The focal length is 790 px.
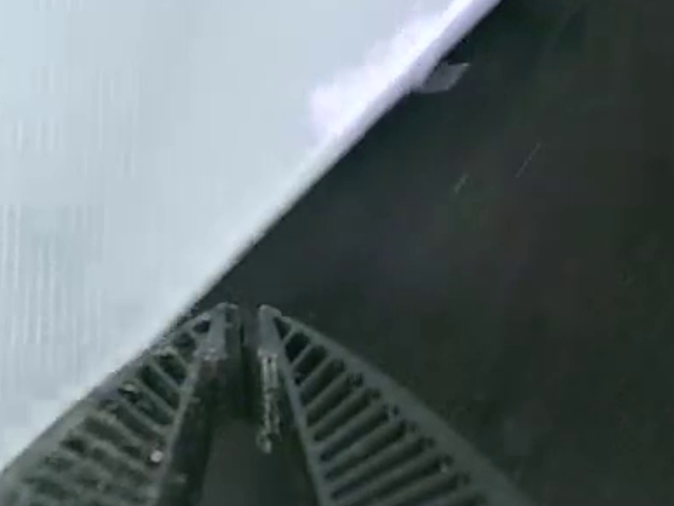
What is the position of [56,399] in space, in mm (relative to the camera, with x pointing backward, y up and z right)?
(-151, -28, -54)

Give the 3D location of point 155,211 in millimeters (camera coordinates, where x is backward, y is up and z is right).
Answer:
(-154, 8, -36)

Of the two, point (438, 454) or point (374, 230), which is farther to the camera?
point (374, 230)

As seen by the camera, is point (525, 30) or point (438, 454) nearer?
point (438, 454)

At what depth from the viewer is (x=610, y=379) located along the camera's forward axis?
0.519 feet

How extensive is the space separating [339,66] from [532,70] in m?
0.04

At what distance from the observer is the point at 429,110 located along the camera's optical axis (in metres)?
0.16

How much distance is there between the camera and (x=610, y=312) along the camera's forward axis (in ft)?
0.52

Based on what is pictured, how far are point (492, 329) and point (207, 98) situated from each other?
72 mm

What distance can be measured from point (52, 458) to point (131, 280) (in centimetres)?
5.9

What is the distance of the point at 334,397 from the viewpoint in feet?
0.37

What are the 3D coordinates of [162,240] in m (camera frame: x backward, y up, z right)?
(-0.154, 0.002, -0.034)

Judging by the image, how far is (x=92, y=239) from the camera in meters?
0.15

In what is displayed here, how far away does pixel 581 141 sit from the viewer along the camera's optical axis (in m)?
0.16

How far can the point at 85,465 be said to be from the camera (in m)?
0.10

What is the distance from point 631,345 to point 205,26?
0.344 ft

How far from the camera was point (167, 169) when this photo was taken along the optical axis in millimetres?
154

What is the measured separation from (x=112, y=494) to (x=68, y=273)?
0.07 meters

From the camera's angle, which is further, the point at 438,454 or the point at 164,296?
the point at 164,296

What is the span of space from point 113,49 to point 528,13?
0.277 feet

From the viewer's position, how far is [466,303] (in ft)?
0.51
